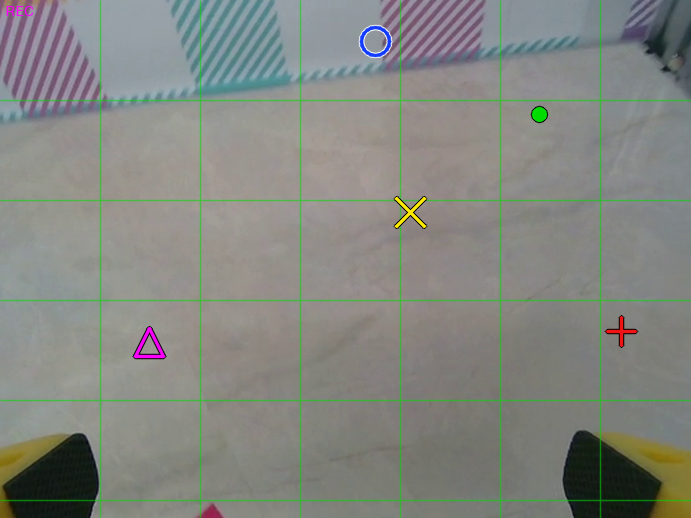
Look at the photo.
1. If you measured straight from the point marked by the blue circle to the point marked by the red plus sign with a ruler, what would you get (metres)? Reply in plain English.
The distance is about 0.31 m.
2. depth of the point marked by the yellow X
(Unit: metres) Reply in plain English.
Its depth is about 0.30 m.
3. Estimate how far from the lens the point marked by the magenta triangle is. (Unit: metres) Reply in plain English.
0.26 m, roughly.
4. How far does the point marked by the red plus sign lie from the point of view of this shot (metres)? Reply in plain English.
About 0.24 m from the camera.
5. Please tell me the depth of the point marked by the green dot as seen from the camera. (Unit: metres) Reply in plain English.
Looks like 0.35 m.
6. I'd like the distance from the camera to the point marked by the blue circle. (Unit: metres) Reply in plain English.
Around 0.42 m.
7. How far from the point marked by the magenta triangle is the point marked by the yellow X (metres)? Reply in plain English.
Best guess: 0.17 m.
